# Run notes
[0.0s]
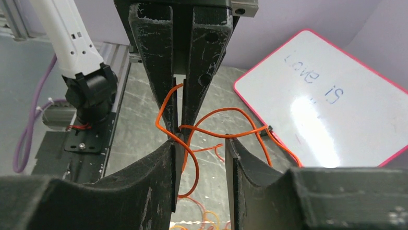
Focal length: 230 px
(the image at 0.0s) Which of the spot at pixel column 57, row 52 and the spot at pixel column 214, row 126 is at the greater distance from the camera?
spot at pixel column 214, row 126
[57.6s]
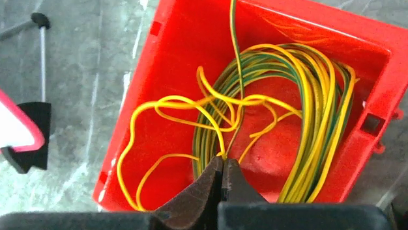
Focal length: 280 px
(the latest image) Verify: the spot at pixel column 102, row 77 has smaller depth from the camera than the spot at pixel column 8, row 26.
Yes
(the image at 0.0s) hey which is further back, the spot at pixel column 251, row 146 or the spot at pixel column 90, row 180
spot at pixel column 251, row 146
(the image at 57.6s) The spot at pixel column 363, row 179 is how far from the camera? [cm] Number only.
16.3
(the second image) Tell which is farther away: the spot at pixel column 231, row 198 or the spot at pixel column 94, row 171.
spot at pixel column 94, row 171
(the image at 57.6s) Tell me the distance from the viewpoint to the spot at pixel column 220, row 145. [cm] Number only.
20.1
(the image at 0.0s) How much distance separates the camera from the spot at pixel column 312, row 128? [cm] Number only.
55.6
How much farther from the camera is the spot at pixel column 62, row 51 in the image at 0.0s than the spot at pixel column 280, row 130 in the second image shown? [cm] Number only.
19.6
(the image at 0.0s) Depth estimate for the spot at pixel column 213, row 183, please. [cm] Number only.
49.7
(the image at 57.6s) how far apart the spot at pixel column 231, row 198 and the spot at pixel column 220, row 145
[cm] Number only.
11.4
